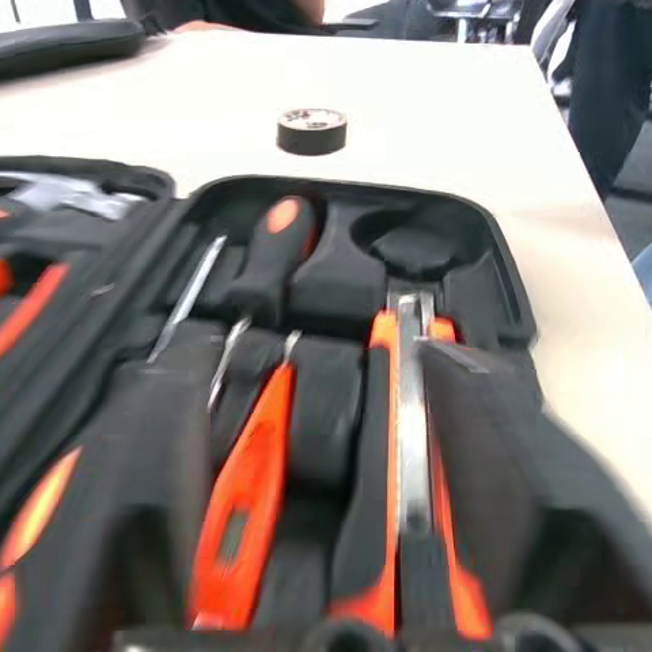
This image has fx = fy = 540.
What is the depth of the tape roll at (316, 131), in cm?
37.3
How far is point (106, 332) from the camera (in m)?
0.177
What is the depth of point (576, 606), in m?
0.071
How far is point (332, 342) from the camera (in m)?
0.176
